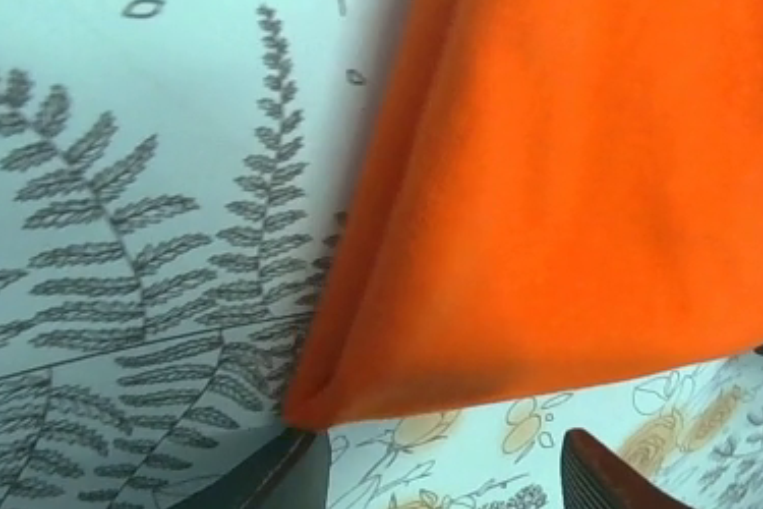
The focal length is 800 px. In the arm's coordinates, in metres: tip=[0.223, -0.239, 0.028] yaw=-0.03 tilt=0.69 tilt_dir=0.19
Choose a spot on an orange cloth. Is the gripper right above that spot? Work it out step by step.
Orange cloth: pixel (688, 78)
Going straight down, the gripper lands at: (413, 420)
Offset right in the image ≈ 0.067 m
Offset up in the image ≈ 0.050 m
Image right, in the arm's axes = (cos(yaw), sin(yaw)) = (cos(-0.03), sin(-0.03)) = (1.000, -0.030)
Image up, in the arm's axes = (-sin(yaw), cos(yaw)) = (0.030, 1.000)
Move = offset right · image right + offset up · image up = 0.067 · (1.000, -0.030) + 0.050 · (0.030, 1.000) = (0.069, 0.048) m
New position = tip + move = (0.223, -0.239) + (0.069, 0.048) = (0.292, -0.191) m
Distance to move = √(0.069² + 0.048²) = 0.084 m
Lined up (within 0.02 m)? 0.084 ≥ 0.02, so no
